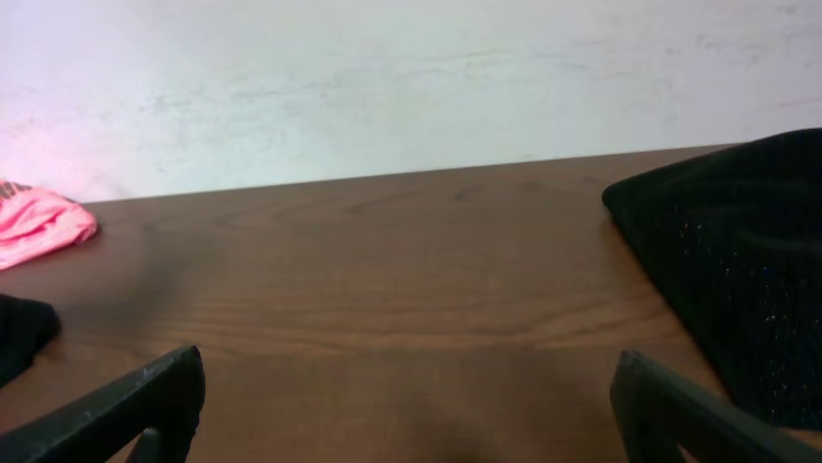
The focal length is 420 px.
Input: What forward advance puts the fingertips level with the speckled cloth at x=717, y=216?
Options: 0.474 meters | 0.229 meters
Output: 0.229 meters
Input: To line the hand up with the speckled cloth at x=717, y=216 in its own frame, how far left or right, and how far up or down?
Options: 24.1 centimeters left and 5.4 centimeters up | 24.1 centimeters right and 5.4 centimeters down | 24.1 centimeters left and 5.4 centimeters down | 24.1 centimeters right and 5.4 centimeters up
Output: 24.1 centimeters right and 5.4 centimeters down
